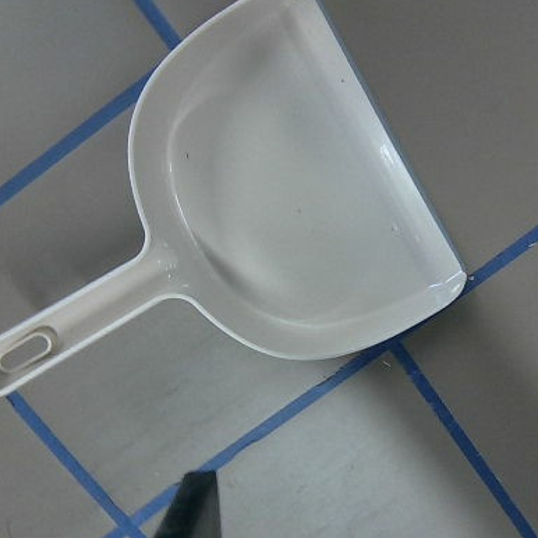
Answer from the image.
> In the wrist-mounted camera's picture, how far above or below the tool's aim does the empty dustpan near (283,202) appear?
Up 6.2 centimeters
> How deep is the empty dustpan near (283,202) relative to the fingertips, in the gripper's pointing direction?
30.2 centimeters
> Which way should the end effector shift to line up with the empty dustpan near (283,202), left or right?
Left
